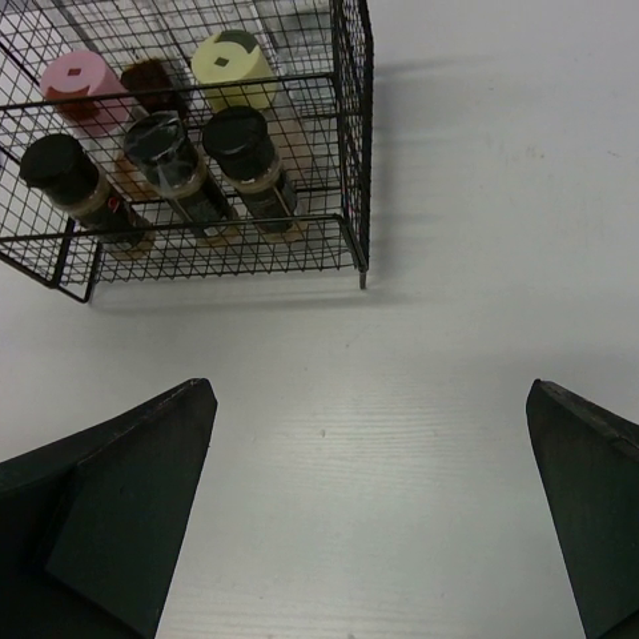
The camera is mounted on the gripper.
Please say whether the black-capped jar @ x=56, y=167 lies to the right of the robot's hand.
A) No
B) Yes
A
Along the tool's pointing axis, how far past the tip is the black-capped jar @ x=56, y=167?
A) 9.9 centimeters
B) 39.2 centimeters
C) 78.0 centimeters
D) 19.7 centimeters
D
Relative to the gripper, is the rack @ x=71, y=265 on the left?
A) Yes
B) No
A
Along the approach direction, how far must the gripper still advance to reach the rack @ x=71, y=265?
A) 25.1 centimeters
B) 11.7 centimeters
A
